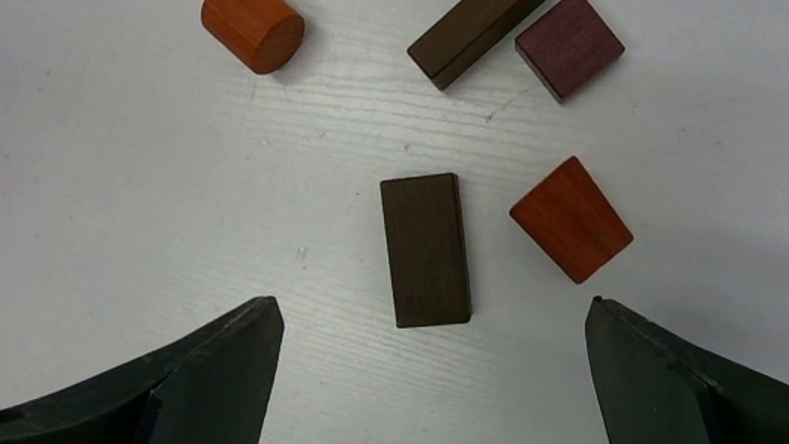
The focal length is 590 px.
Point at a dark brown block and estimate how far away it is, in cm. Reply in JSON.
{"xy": [420, 207], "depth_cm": 23.0}
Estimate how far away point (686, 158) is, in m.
0.229
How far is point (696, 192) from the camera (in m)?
0.229
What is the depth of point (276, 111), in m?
0.250
